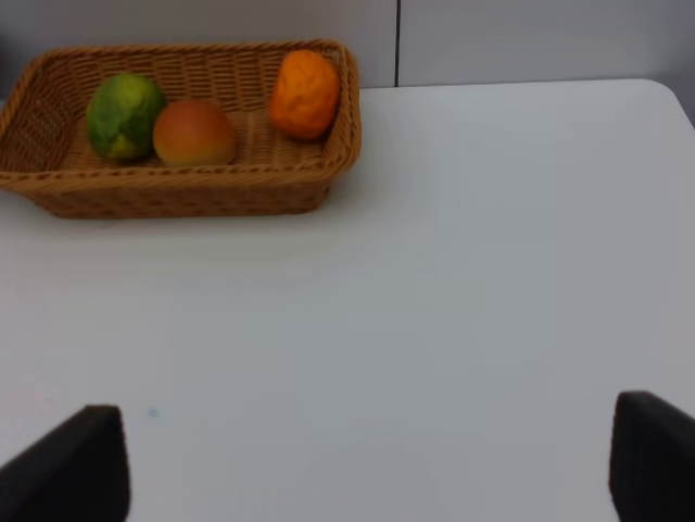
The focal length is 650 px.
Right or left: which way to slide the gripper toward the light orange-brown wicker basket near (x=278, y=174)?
Left.
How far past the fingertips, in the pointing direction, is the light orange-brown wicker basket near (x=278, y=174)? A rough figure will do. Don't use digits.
Three hundred seventy-three millimetres.
